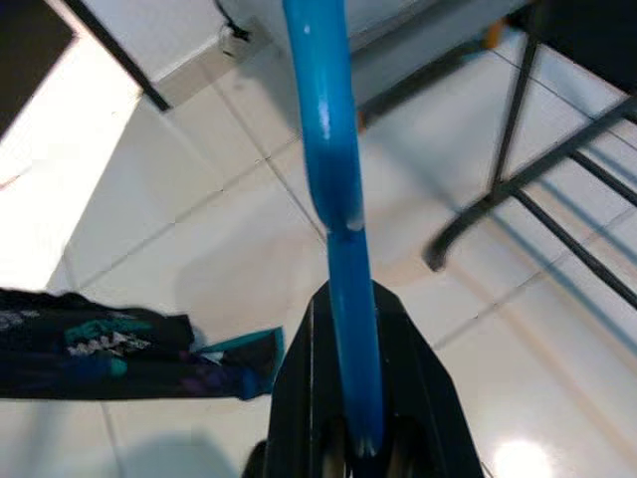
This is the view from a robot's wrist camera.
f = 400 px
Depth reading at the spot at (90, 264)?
Maybe 39.2 inches.
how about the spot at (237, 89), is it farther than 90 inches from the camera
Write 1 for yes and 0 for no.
0
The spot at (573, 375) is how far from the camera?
Close to 24.8 inches.
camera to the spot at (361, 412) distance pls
That's 2.6 inches.
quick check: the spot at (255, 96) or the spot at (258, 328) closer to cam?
The spot at (258, 328) is closer to the camera.
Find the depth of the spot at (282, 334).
Roughly 31.8 inches from the viewpoint.
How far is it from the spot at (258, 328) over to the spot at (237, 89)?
It's about 25.6 inches.
